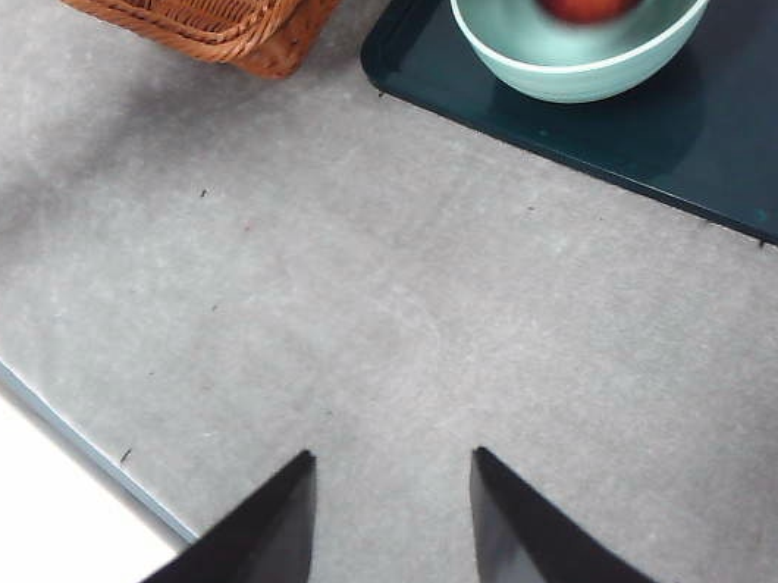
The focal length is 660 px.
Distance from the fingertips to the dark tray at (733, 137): 268 mm.
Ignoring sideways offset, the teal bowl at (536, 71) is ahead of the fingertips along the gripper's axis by 201 mm.
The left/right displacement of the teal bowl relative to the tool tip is 63 mm to the right.
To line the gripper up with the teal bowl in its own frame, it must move 66 mm up.
